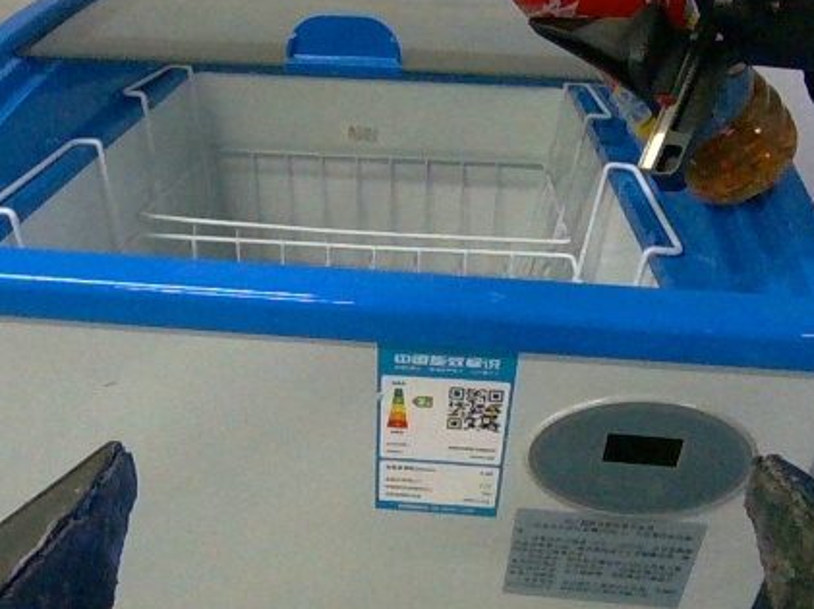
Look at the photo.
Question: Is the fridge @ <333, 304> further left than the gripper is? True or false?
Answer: True.

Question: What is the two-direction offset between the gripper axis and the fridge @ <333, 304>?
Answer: Left 0.025 metres, down 0.098 metres.

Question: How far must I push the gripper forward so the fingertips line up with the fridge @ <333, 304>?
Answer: 0.221 metres.

